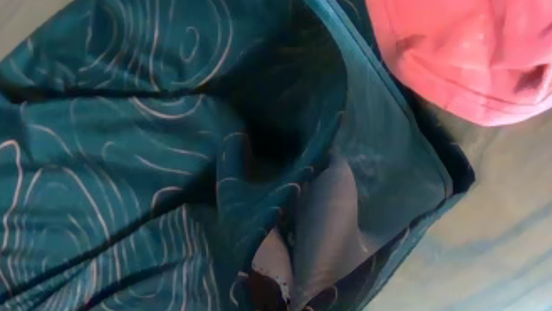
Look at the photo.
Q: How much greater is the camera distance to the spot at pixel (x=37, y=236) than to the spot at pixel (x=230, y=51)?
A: 6.2 centimetres.
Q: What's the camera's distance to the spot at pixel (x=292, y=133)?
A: 35.7 centimetres.
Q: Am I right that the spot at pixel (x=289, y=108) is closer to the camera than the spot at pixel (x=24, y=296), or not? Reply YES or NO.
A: YES.
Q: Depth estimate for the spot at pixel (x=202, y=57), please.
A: 40.0 centimetres.
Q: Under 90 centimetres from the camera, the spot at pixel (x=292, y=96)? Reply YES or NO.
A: YES.
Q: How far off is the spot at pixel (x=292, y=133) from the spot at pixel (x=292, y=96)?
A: 2.7 centimetres.
